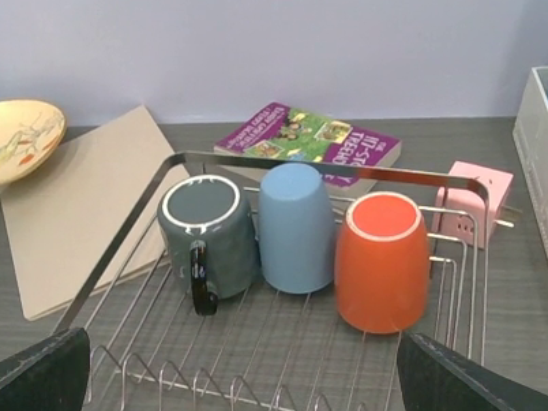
Q: If a scanner swept across the photo starting from its left edge, which would it reach first, the grey mug or the orange cup at pixel (381, 258)?
A: the grey mug
Q: In a horizontally flipped copy of this image, which side of the light-blue cup at pixel (296, 215) would the orange cup at pixel (381, 258) be on, left or right?
A: left
Q: Starting at the grey mug in the picture, which horizontal direction leads toward the light-blue cup at pixel (296, 215), left or right?
A: right
